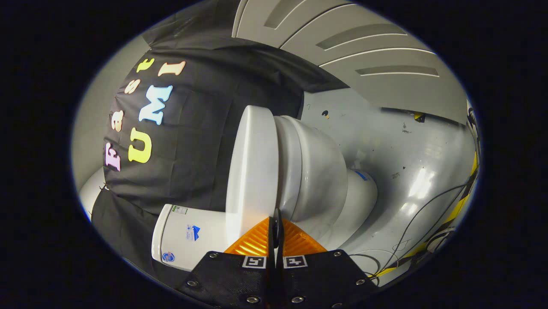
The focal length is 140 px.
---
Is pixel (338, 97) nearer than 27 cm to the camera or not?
Nope

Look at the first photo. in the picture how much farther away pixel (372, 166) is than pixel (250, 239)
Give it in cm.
34.0 cm

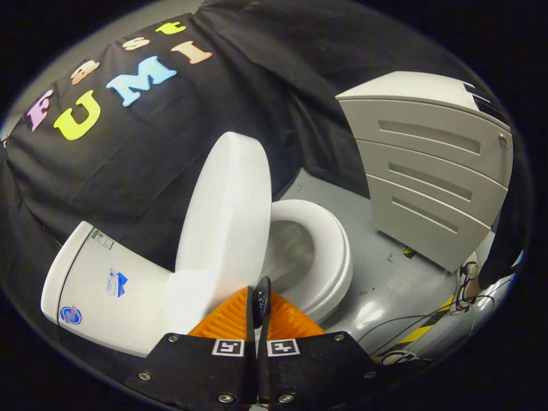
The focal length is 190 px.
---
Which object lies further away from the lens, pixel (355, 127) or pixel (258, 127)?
Pixel (258, 127)

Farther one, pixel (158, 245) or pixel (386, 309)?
Pixel (158, 245)

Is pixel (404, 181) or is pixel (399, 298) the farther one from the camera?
Pixel (399, 298)

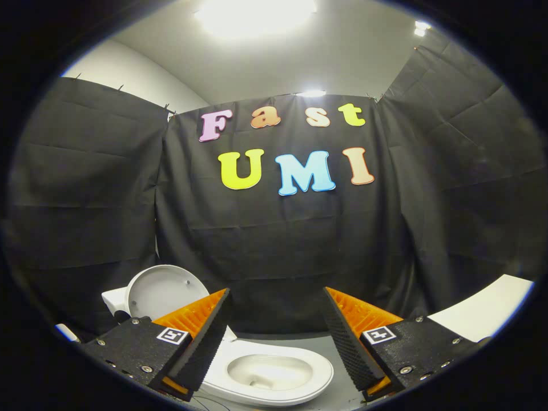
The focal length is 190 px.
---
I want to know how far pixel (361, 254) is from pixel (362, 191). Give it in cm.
44.8 cm

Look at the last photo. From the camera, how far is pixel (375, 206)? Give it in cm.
103.6 cm

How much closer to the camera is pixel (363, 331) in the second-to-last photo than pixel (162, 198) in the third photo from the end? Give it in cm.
47.0 cm

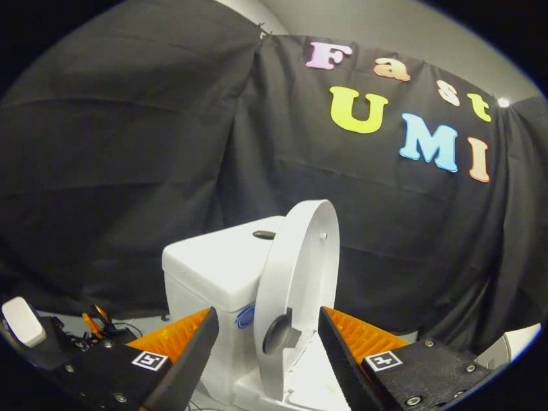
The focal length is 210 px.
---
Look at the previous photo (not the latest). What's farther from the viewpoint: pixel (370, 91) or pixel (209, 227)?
Pixel (370, 91)

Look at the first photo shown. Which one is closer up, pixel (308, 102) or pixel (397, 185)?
Pixel (397, 185)

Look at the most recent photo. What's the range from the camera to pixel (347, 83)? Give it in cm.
102.9 cm

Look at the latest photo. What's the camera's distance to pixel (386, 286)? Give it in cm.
90.0 cm

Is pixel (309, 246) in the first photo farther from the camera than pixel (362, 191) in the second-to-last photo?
Nope

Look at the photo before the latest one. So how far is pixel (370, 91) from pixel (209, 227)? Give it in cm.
344.6 cm

